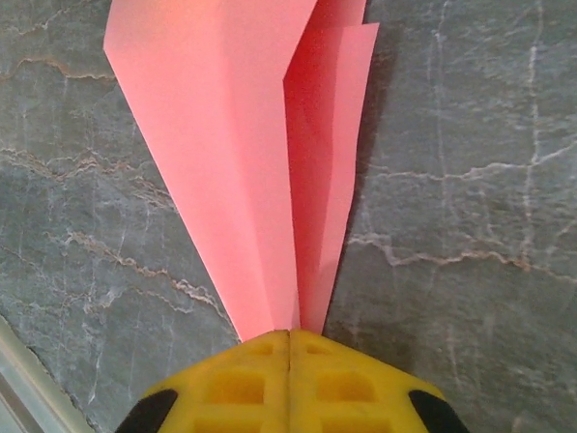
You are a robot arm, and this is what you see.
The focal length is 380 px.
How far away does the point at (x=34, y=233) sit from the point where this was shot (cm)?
It's 15.8 cm away.
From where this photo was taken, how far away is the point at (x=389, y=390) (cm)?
Its depth is about 6.4 cm.
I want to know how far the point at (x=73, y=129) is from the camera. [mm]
Around 147 mm.
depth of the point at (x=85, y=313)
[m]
0.140 m.
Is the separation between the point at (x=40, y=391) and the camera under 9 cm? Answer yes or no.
no
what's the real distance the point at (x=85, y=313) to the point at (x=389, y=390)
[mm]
Looks like 119 mm.
